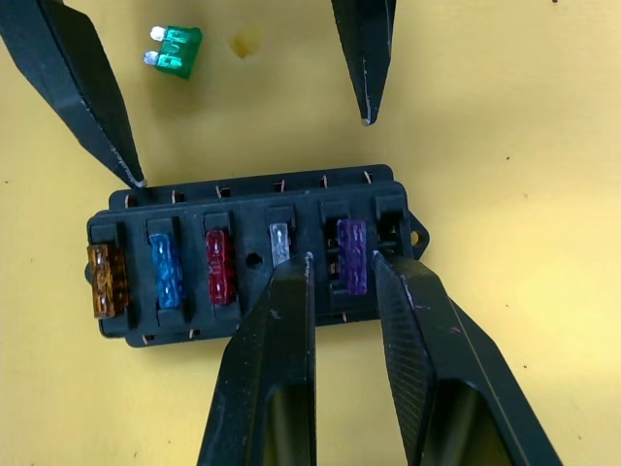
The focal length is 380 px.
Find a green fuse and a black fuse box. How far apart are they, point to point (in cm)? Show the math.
Green fuse: at (176, 49), depth ≈ 13.2 cm
Black fuse box: at (254, 254), depth ≈ 10.8 cm
Gap in the image plane ≈ 7.7 cm
Depth gap = 13.2 − 10.8 = 2.4 cm
Total distance = √(gap in the image plane² + depth gap²) = √(7.7² + 2.4²) = 8.1 cm
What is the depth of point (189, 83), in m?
0.138
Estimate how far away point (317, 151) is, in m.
0.136
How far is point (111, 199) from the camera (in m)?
0.116
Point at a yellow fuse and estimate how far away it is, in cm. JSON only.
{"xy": [246, 42], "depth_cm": 14.1}
